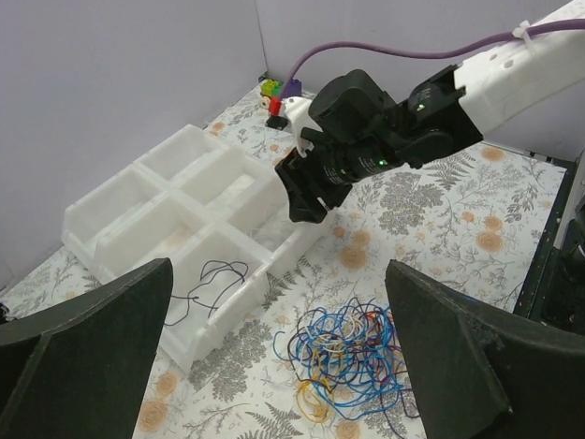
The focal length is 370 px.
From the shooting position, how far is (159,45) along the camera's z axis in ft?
2.297

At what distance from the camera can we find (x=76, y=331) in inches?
3.11

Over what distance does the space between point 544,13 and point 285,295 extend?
609 mm

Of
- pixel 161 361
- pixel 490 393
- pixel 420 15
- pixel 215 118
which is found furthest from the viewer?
pixel 215 118

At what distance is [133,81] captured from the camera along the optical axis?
0.684 metres

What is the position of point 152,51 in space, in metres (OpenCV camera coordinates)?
(-0.268, -0.320, 0.694)

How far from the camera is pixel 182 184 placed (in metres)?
0.651

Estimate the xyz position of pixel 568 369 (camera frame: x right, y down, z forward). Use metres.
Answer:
(0.042, 0.023, 0.057)

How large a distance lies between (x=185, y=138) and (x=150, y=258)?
0.915ft

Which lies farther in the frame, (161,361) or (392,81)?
(392,81)

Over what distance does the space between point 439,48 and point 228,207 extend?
51.1 centimetres

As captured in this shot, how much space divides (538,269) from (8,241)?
0.853 metres

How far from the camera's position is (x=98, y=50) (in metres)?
0.610

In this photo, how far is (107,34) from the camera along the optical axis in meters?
0.611

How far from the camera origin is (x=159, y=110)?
0.758m

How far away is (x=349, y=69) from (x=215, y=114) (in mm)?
335

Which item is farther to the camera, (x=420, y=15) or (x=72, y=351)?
(x=420, y=15)

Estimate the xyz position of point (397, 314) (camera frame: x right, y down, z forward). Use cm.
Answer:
(3.9, 3.5, 13.7)

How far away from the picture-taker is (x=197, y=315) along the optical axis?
0.553m

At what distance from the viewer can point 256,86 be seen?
95.6cm

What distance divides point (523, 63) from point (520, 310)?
0.356 m

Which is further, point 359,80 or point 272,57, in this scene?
point 272,57

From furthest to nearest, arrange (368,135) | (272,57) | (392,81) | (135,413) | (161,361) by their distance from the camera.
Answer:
(272,57)
(392,81)
(161,361)
(368,135)
(135,413)
